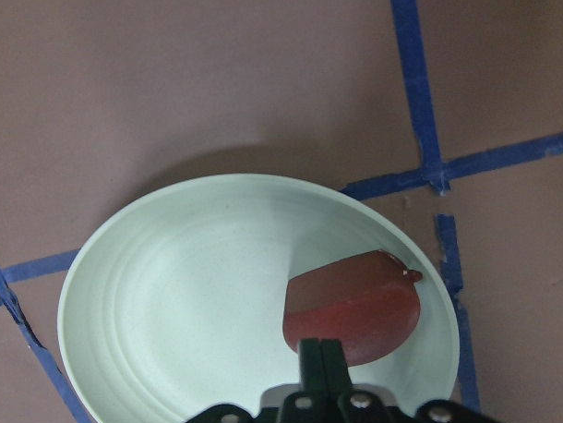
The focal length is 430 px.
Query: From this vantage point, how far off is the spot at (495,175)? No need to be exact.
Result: That's 20 cm.
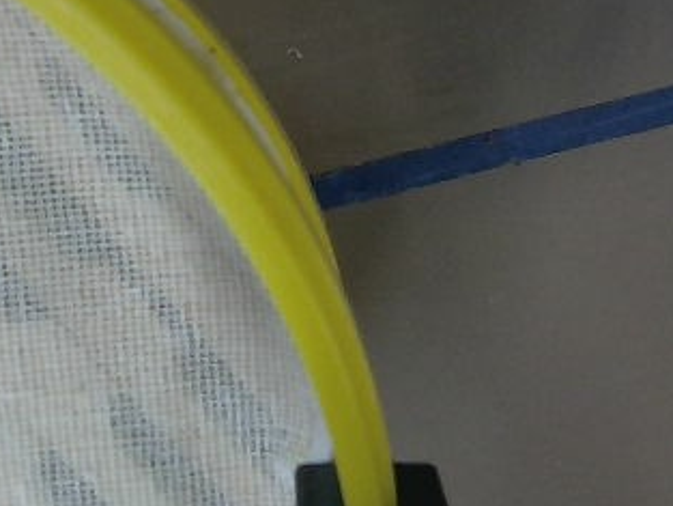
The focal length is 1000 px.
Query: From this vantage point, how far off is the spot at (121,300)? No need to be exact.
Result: That's 17 cm.
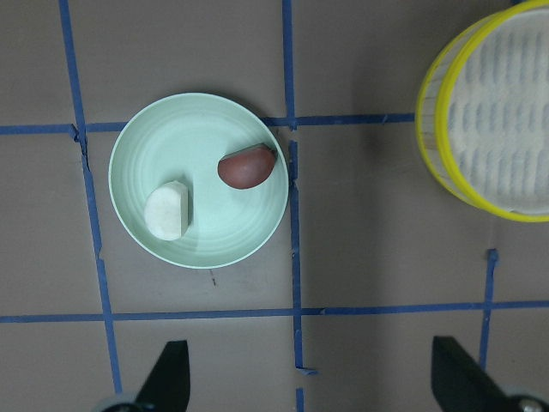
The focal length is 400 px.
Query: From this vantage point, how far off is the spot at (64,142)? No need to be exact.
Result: That's 45 cm.
